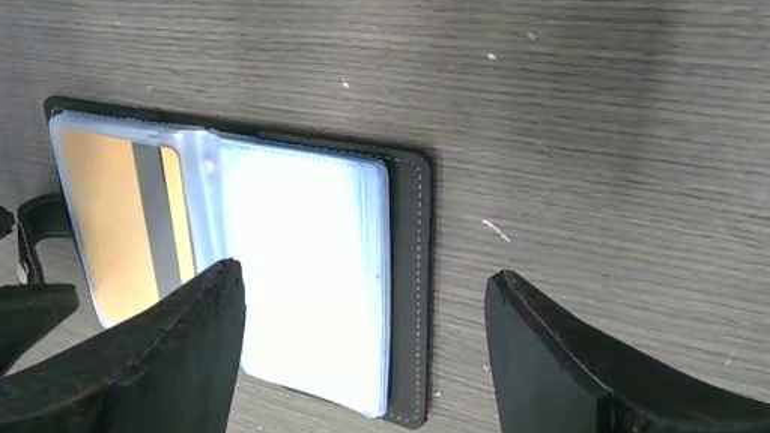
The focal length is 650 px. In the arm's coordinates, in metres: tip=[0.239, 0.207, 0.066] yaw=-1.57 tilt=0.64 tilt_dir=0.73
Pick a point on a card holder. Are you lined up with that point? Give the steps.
Card holder: pixel (193, 191)
Spot straight below the gripper: (448, 197)
Offset right in the picture ~ -0.089 m
Offset up in the picture ~ -0.012 m
Picture right, in the arm's axes = (cos(yaw), sin(yaw)) = (cos(-1.57), sin(-1.57)) = (0.001, -1.000)
Picture up, in the arm's axes = (-sin(yaw), cos(yaw)) = (1.000, 0.001)
Move = offset right * picture right + offset up * picture up = -0.089 * (0.001, -1.000) + (-0.012) * (1.000, 0.001) = (-0.012, 0.089) m
Goal = tip + move = (0.239, 0.207) + (-0.012, 0.089) = (0.227, 0.296) m
Distance to move = sqrt((-0.012)**2 + 0.089**2) = 0.090 m
Lined up (within 0.02 m)? 0.090 >= 0.02, so no
